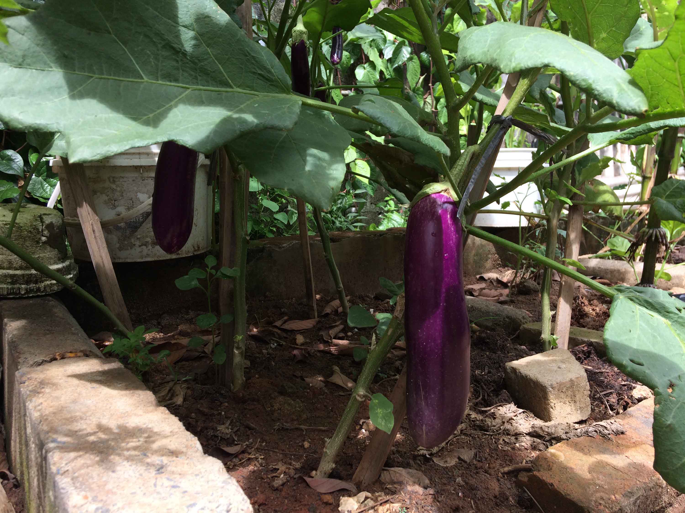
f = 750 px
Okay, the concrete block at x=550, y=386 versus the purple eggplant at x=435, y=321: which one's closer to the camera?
The purple eggplant
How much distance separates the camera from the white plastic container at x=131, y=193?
138.7 cm
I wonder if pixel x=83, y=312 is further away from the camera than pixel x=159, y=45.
Yes
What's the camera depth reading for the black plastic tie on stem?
73.2 cm
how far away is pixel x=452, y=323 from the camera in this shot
70.9 cm
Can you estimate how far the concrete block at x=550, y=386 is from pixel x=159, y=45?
72.9 cm
